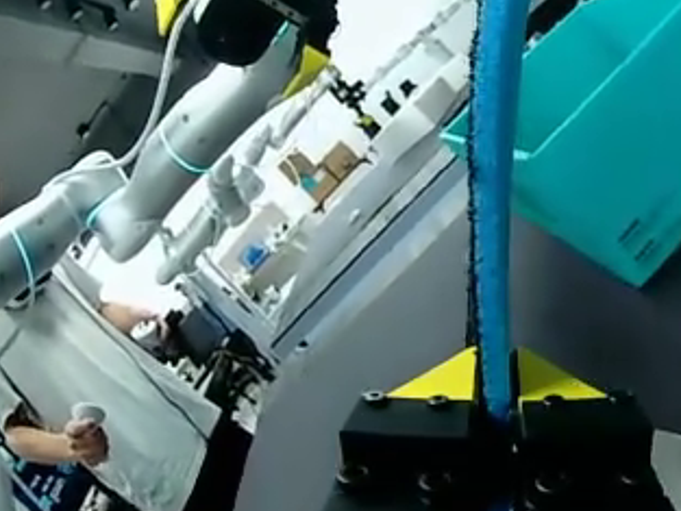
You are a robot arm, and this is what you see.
Along the viewing direction, how far away is the spot at pixel [205, 27]?
Answer: approx. 33.8 cm
From the spot at pixel [205, 27], how far is the spot at pixel [246, 61]?
Answer: approx. 5.1 cm
Order the spot at pixel [286, 388] and the spot at pixel [386, 388] by distance to the camera: which is closest?
Answer: the spot at pixel [386, 388]
Which is nearer in depth, the spot at pixel [246, 61] or the spot at pixel [231, 70]?
Answer: the spot at pixel [246, 61]
depth from camera for the spot at pixel [608, 42]
Answer: approx. 53.2 cm
How far into the scene is the spot at pixel [364, 264], counting from the camera?
Answer: approx. 124.4 cm
How far do you reckon the spot at pixel [386, 388] is from the spot at pixel [608, 42]?
Answer: approx. 57.9 cm
